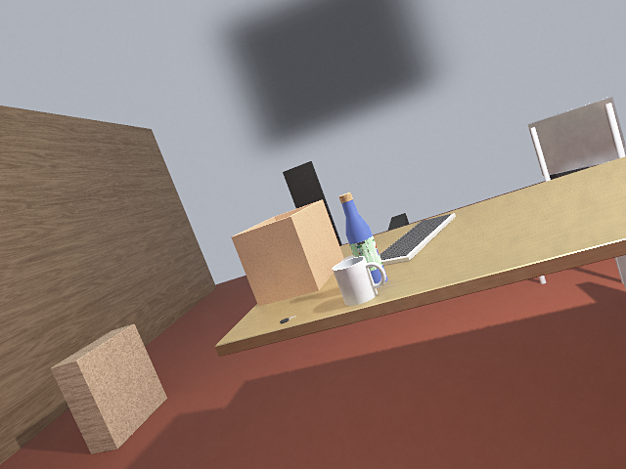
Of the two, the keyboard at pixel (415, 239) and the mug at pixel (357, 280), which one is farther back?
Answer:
The keyboard is further away.
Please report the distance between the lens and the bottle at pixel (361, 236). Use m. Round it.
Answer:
Somewhere near 0.9m.
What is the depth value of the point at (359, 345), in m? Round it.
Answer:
Estimated at 2.3m.
